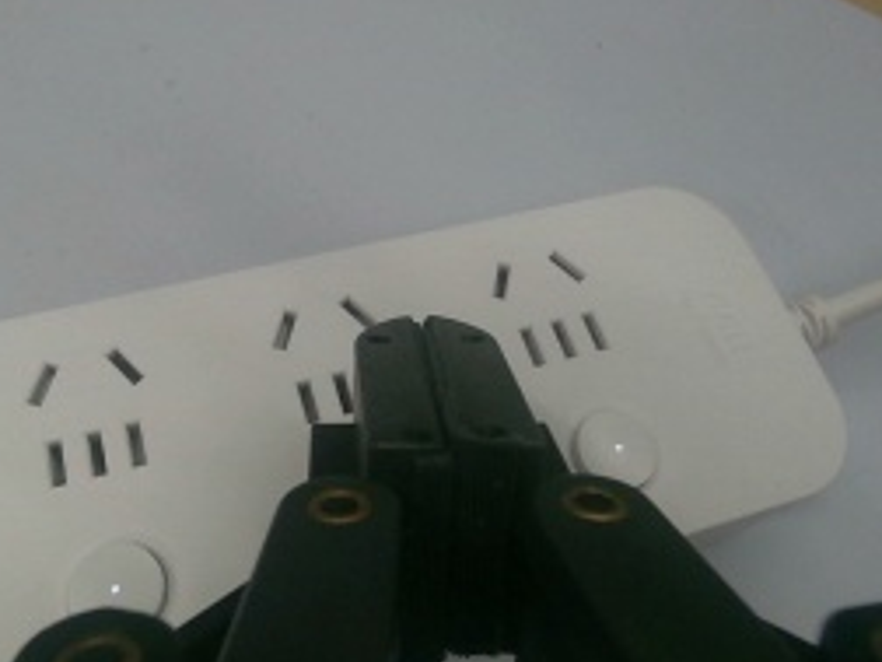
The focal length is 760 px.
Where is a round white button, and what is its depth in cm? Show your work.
Position in the image: (614, 443)
Opposite edges: (574, 435), (656, 457)
Size in the image = √((656 − 574)² + (457 − 435)²) = 85 px
Actual size ≈ 1.4 cm
Distance = focal length × actual size ÷ size in the image = 760 × 1.4 ÷ 85 = 12.5 cm
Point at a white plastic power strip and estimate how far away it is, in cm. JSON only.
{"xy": [173, 439], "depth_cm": 12.4}
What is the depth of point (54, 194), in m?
0.176
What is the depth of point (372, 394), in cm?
8.7
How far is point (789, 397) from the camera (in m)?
0.136
